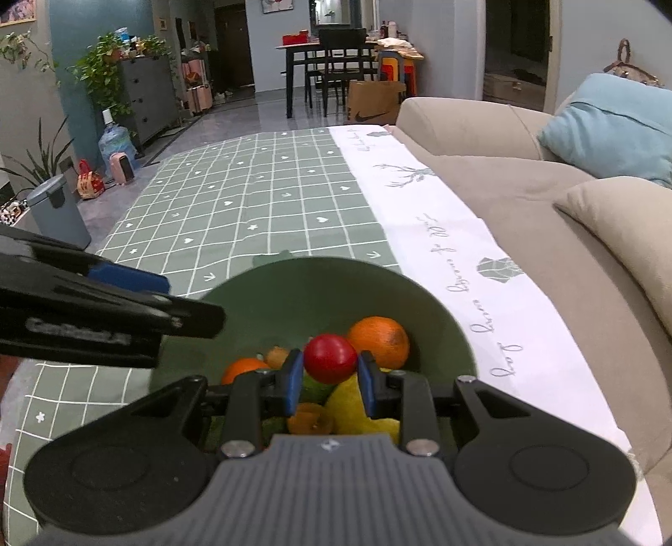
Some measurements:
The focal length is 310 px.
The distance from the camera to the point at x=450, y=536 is three centimetres.
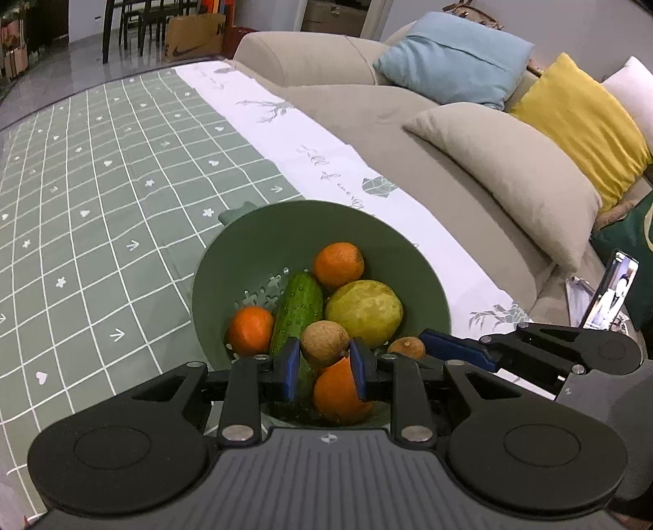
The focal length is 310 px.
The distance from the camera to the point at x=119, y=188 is thirty-three centimetres.
